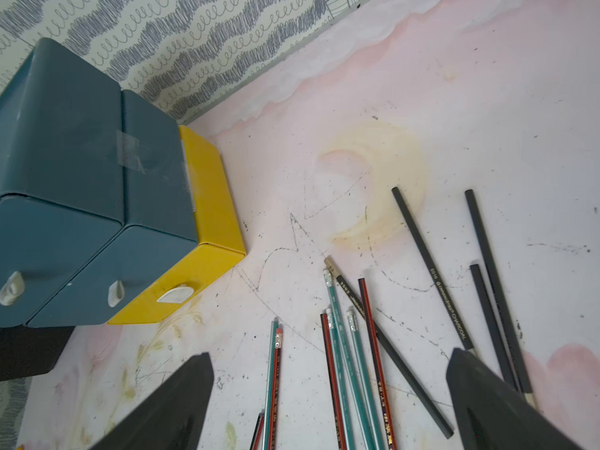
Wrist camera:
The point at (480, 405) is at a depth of 74 millimetres.
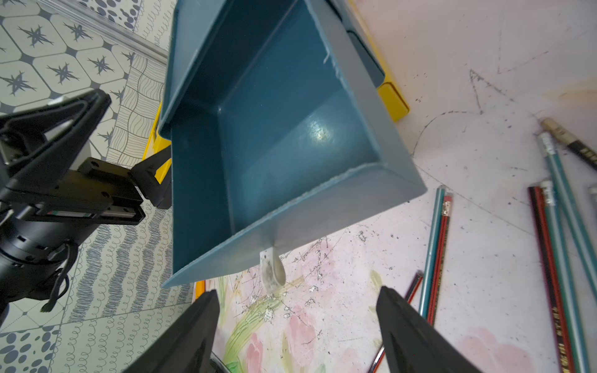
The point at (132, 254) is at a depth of 555 millimetres.
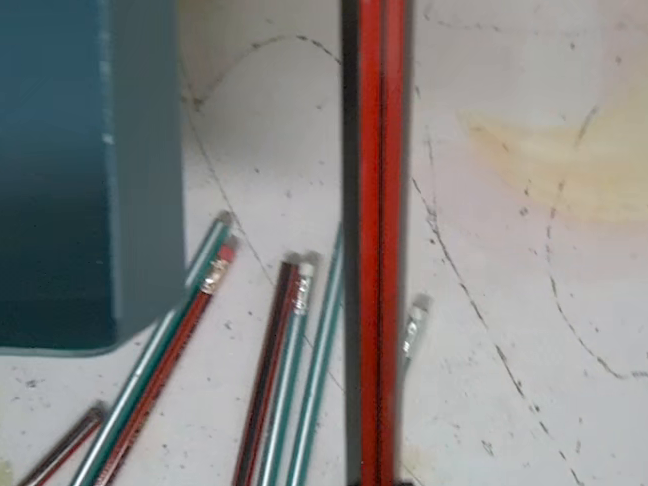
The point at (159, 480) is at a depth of 291 millimetres.
